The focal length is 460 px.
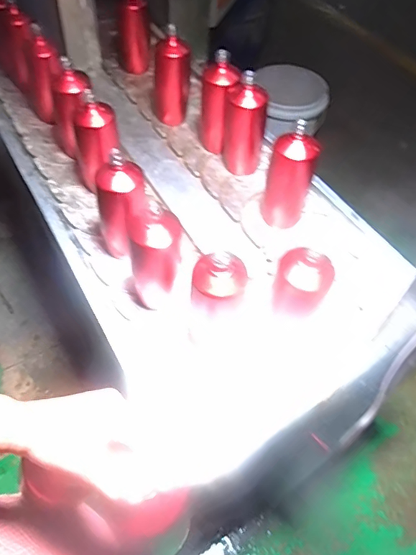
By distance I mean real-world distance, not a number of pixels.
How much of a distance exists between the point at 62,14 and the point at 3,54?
195mm

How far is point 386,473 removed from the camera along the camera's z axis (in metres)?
1.315

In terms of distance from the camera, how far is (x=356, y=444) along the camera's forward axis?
1381 millimetres

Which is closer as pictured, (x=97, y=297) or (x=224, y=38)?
(x=97, y=297)

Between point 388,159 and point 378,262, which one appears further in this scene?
point 388,159

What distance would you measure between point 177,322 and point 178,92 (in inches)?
21.03

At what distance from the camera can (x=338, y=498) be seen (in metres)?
1.288

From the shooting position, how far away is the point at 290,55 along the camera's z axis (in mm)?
2115

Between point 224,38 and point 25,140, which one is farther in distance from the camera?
point 224,38

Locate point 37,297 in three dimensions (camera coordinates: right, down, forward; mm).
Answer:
(-632, 74, 1686)

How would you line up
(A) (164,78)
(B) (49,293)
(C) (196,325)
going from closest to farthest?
(C) (196,325), (A) (164,78), (B) (49,293)

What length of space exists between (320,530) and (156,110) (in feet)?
3.808

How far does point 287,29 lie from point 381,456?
1764mm

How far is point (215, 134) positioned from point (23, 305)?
1.042m

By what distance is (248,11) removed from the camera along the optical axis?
1.998m

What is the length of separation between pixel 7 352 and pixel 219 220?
0.963 m

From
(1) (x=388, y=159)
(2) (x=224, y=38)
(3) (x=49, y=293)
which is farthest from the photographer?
(1) (x=388, y=159)

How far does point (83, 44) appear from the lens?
44.69 inches

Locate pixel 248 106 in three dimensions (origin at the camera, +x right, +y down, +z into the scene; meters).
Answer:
(0.077, -0.322, 0.872)

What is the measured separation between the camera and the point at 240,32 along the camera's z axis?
2.045 m

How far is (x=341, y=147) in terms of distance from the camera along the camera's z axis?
7.637 ft

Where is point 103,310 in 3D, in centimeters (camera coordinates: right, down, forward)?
(-18.1, 5.8, 78.6)

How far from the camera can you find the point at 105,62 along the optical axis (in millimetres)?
1219
